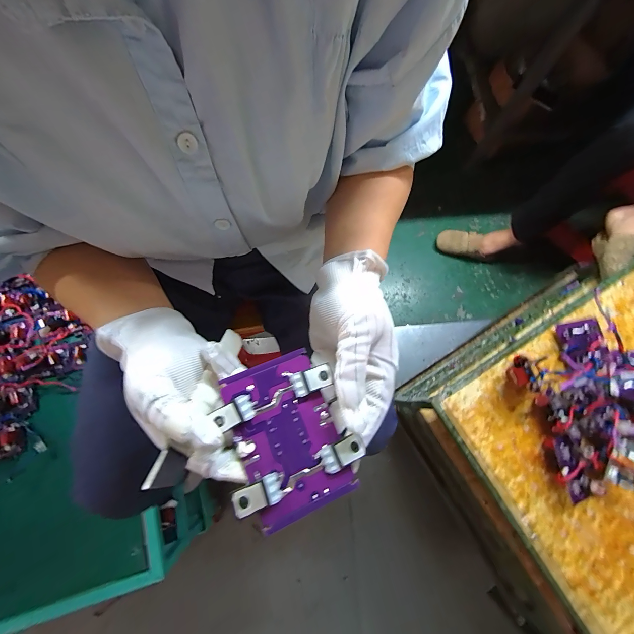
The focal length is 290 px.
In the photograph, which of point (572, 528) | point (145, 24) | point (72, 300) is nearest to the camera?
point (145, 24)

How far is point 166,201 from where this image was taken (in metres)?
0.222

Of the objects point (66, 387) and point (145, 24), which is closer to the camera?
point (145, 24)

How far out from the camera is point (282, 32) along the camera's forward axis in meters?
0.160

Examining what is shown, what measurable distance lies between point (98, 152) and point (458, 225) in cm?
128.4

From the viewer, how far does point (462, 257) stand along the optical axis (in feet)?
3.755

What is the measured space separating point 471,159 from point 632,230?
713 millimetres

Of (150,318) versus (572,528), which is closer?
(150,318)

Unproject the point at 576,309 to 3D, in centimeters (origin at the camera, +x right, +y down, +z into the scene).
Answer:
(53.7, -1.5, 59.2)

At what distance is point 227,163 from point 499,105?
130.4cm

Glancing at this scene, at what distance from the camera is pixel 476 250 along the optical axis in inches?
42.13

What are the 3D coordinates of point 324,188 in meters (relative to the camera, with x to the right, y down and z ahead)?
(0.008, -0.133, 0.296)

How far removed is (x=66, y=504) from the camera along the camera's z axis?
1.847 feet

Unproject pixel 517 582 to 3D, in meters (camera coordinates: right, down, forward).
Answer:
(0.455, 0.604, 0.648)

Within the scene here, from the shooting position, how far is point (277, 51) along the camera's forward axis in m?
0.167

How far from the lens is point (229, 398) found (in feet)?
0.627

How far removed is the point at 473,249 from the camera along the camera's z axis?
3.530ft

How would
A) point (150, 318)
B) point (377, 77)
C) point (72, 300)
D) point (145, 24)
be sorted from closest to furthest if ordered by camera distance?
point (145, 24) < point (377, 77) < point (150, 318) < point (72, 300)

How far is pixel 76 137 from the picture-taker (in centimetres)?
17.7

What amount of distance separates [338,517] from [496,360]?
734mm

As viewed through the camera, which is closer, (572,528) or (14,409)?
(572,528)

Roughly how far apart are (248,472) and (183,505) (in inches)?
26.54

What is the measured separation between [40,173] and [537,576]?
2.969 feet
